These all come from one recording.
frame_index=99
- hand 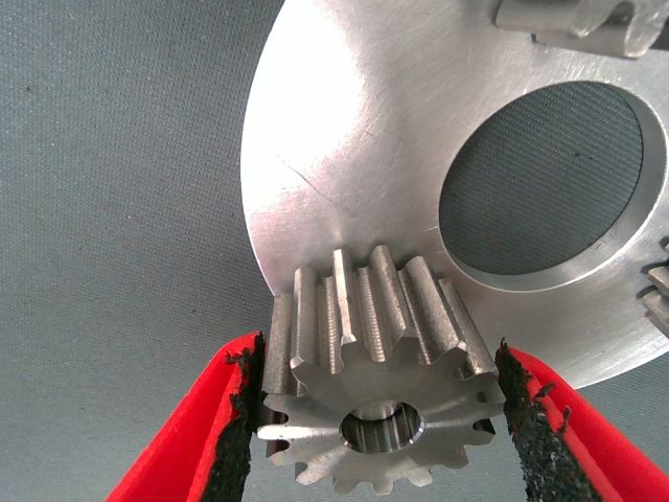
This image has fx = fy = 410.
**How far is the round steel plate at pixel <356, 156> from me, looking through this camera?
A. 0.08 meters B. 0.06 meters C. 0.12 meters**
A

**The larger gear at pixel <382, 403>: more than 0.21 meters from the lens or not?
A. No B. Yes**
A

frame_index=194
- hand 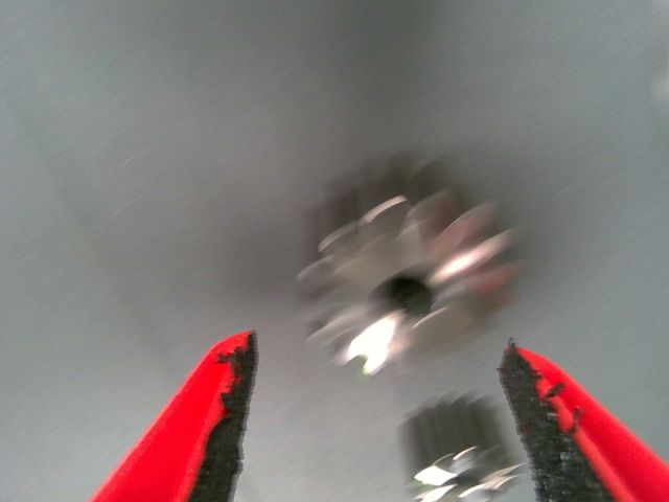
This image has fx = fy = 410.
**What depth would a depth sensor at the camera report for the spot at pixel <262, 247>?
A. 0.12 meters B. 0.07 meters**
A

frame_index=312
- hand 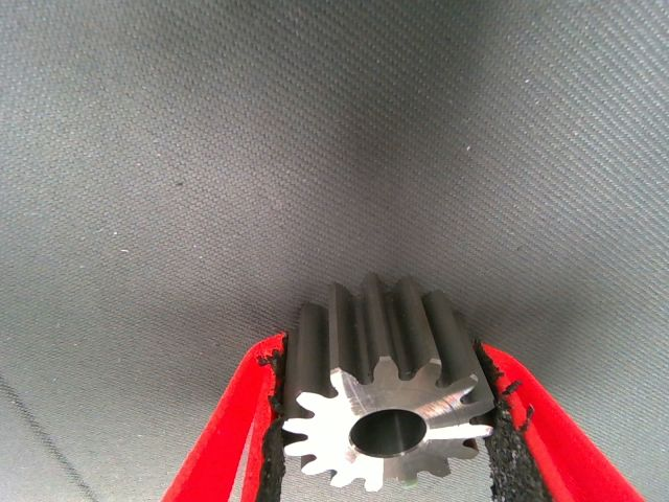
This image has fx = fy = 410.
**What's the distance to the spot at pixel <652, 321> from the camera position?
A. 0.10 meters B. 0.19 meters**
A

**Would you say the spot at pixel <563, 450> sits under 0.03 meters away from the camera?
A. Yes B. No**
B

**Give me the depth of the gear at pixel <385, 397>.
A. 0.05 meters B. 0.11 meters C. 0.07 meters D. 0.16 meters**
C

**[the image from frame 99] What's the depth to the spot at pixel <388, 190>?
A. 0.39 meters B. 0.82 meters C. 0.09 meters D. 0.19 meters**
C

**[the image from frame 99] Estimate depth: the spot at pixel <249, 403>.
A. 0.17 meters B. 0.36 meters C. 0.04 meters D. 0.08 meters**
D

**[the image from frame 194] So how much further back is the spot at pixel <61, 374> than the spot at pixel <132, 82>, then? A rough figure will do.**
0.06 meters

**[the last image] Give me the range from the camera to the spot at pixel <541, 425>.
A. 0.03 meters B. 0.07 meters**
B

